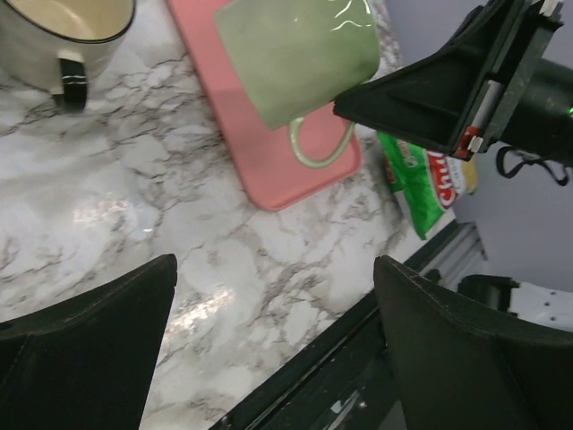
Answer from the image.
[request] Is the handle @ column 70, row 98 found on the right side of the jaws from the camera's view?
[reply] nope
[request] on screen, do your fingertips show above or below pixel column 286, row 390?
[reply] The fingertips appear above pixel column 286, row 390 in the picture.
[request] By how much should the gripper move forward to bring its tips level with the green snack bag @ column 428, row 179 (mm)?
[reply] About 296 mm, forward only.
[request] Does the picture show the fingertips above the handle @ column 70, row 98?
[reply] Nope.
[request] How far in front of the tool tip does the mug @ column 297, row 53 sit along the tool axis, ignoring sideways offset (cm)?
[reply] Looks like 12.9 cm.
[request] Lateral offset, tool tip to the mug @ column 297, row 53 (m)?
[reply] It's 0.012 m to the right.
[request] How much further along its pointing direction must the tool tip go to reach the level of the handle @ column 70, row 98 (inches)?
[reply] 5.0 in.
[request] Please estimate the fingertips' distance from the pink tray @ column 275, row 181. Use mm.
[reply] 278 mm away.
